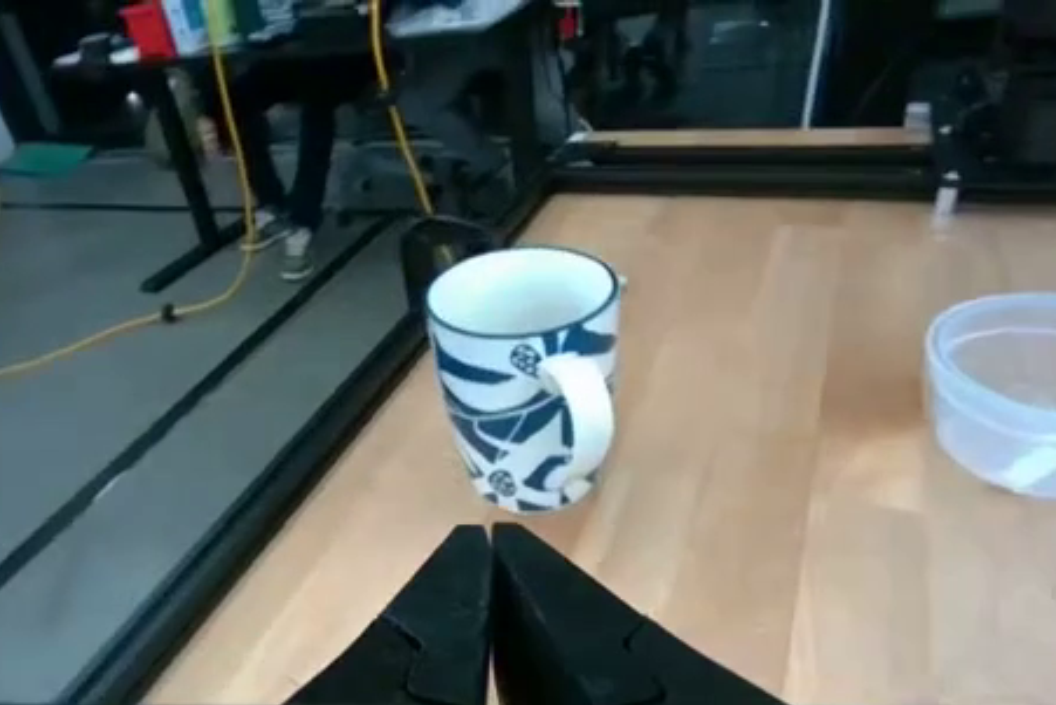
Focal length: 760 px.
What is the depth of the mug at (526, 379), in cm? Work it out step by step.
Real size ≈ 7.8 cm
Endpoints: (436, 374), (614, 385)
Size in the image = √((614 - 436)² + (385 - 374)²) = 178 px
Depth = focal length · real size / size in the image = 760 · 7.8 / 178 = 33.3 cm
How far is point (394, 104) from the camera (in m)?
1.98
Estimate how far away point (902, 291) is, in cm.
48.6
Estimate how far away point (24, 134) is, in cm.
448.3
